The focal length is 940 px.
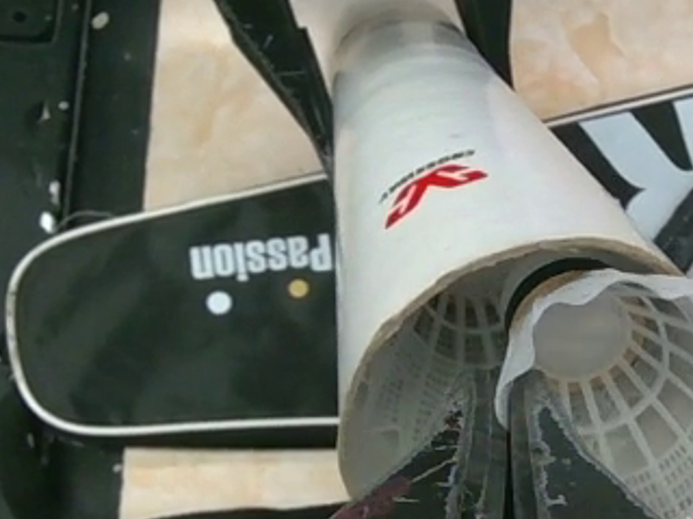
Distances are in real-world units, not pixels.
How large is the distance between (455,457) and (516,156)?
83mm

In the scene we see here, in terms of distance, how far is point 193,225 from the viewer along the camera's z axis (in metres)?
0.49

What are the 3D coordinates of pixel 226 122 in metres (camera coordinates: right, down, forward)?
(-0.061, -0.073, 0.520)

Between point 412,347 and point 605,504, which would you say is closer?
point 605,504

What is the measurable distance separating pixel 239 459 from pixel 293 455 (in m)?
0.03

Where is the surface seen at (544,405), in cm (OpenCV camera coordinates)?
(2.7, 2.0, 12.4)

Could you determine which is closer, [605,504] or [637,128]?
[605,504]

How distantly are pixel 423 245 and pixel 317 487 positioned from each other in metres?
0.34

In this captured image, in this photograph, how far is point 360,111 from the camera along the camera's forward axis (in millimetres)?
239

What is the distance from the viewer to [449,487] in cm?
9.6

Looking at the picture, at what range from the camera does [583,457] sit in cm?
10.3

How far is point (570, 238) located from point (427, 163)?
46mm

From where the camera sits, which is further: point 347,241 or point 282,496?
point 282,496

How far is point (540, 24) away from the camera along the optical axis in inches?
21.04

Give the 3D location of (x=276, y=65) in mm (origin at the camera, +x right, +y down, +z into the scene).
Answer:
(-20, -59, 294)

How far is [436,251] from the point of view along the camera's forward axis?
0.483 ft

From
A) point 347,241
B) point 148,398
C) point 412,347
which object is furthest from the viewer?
point 148,398

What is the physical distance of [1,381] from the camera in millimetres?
485

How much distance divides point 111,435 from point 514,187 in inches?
13.39

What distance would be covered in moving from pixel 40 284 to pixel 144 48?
144mm

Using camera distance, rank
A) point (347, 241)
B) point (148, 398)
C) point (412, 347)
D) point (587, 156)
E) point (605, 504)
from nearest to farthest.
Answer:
point (605, 504) → point (412, 347) → point (347, 241) → point (148, 398) → point (587, 156)

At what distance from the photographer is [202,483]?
0.47 meters

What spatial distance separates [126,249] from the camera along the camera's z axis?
19.02 inches
